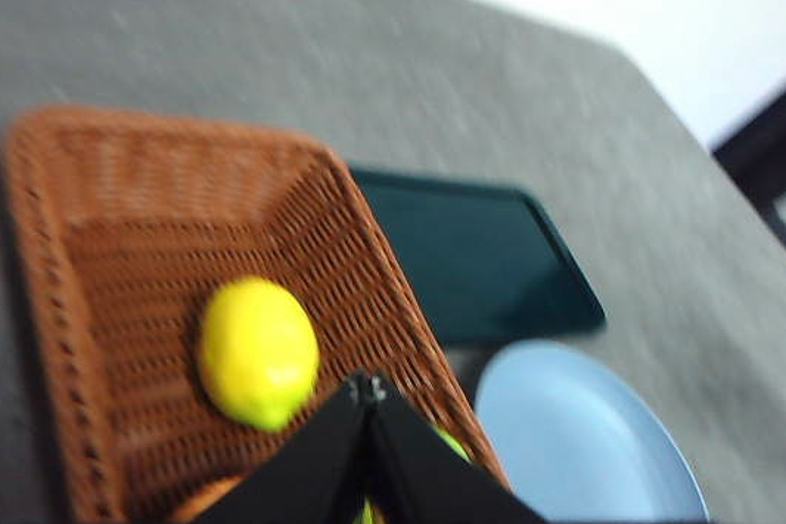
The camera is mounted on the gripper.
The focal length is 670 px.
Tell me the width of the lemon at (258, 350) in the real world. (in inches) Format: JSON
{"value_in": 2.3}

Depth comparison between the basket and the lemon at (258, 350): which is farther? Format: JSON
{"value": "basket"}

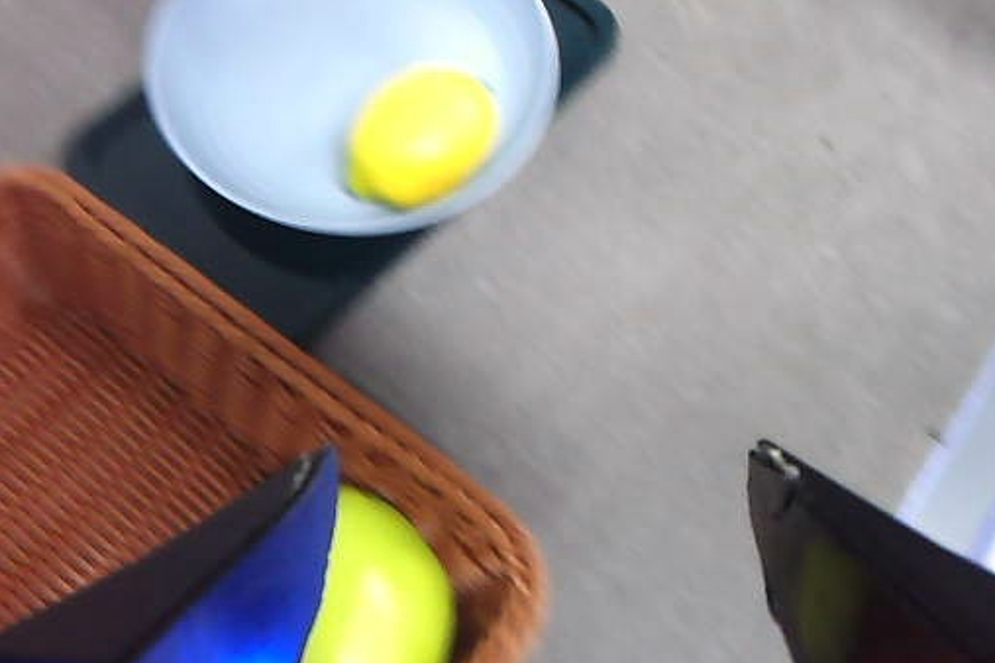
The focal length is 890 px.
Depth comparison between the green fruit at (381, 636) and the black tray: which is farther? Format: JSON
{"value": "black tray"}

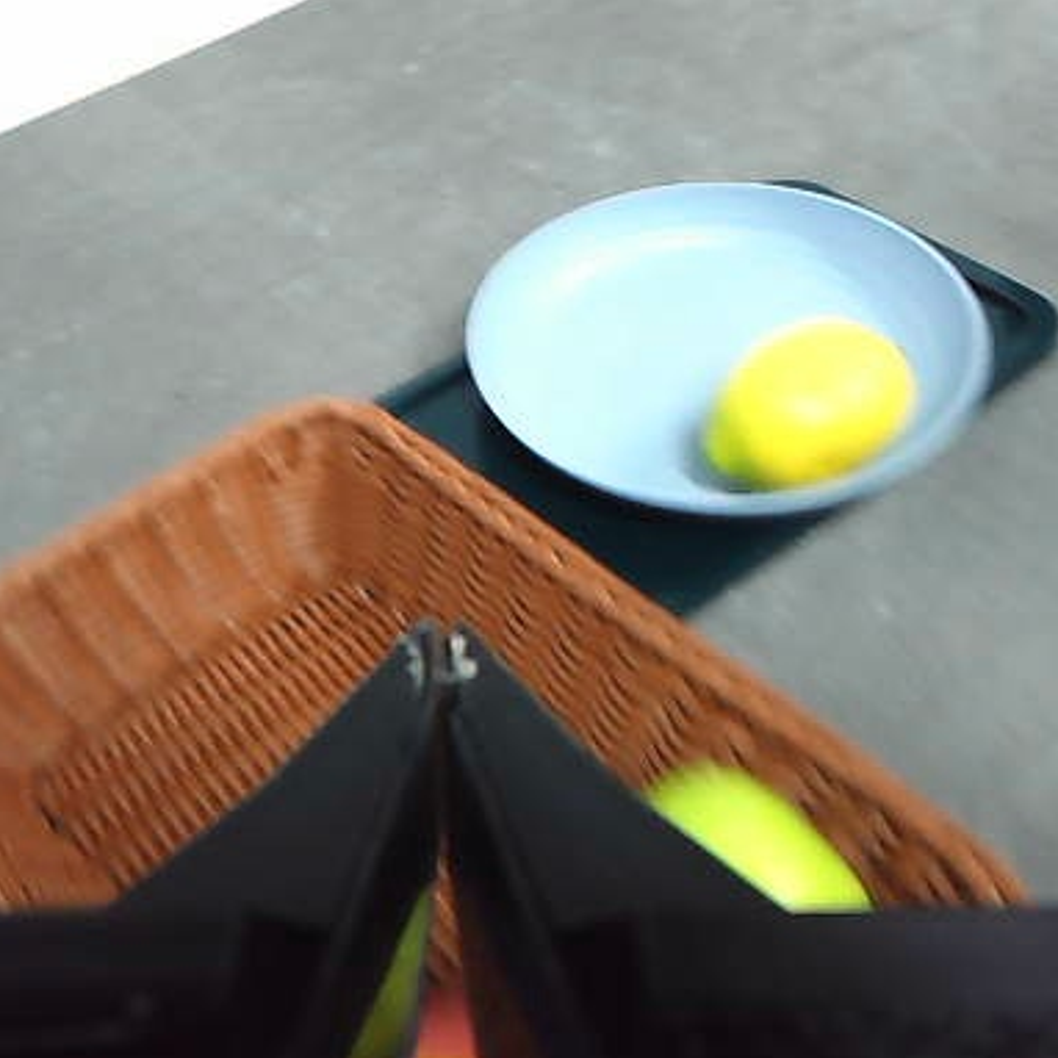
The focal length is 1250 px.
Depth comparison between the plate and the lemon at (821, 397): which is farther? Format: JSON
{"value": "plate"}

